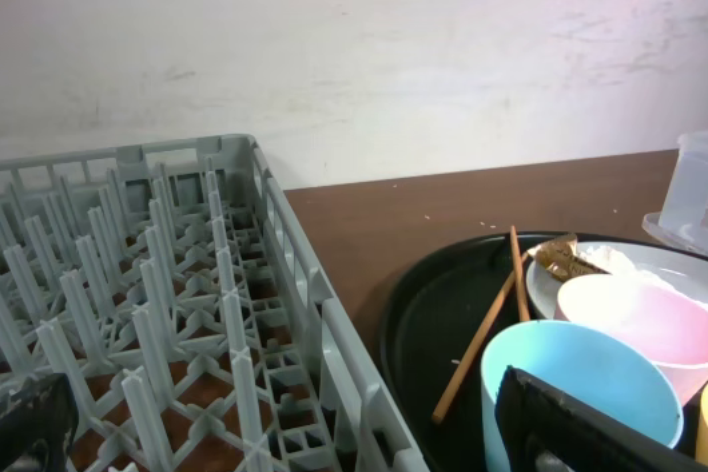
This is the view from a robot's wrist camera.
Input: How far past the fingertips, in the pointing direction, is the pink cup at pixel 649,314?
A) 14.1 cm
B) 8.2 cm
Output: A
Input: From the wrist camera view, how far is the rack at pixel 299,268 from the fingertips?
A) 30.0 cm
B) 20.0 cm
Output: B
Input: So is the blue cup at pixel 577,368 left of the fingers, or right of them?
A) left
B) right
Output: B
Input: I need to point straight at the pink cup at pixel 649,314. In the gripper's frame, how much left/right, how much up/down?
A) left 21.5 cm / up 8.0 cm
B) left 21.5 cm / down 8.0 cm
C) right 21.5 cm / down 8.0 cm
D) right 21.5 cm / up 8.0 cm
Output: C
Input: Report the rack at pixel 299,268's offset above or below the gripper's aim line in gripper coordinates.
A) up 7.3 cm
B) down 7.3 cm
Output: B
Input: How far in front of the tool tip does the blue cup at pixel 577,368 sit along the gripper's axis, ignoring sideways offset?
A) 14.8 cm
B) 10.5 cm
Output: B
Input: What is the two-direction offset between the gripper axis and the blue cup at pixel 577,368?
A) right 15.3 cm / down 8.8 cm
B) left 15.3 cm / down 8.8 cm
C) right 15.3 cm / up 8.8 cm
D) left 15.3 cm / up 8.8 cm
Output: A
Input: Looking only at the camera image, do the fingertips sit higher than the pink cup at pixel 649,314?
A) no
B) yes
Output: A
